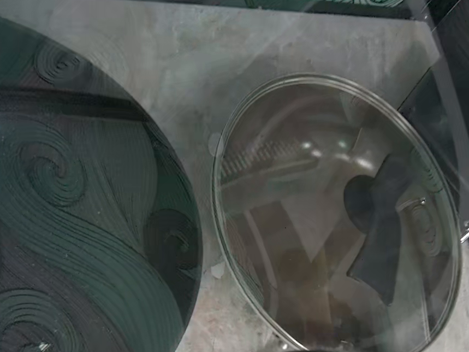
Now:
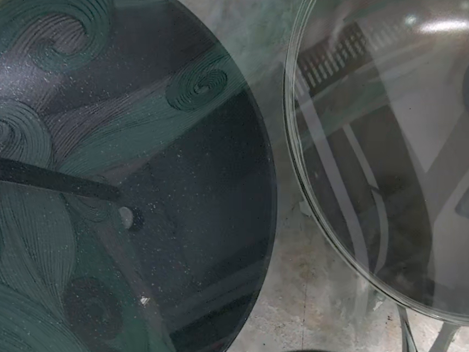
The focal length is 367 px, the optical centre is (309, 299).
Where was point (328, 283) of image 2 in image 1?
[234, 338]
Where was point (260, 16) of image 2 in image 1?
[186, 115]
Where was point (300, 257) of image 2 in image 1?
[210, 313]
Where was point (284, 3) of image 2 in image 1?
[207, 110]
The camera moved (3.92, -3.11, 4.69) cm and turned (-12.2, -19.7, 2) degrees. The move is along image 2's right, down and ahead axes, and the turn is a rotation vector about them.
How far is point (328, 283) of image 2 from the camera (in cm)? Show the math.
Match in image 1: (234, 338)
Lens distortion: small
Corrected for the turn = (234, 338) rotated by (12.2, 19.7, -2) degrees = (362, 259)
Disparity in x = 362 - 328 = 34 px
Pixels from centre = 362 - 309 = 53 px
Depth = (focal length * move right - pixels from centre * move ahead) / disparity = (367 * 3.92 - 53 * 4.69) / 34 = (1438.64 - 248.57) / 34 = 1190.07 / 34 = 35.0 cm
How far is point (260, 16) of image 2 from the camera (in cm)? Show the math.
Match in image 1: (186, 115)
Lens distortion: small, but non-square pixels can throw off triangulation
Depth ≈ 34.3 cm
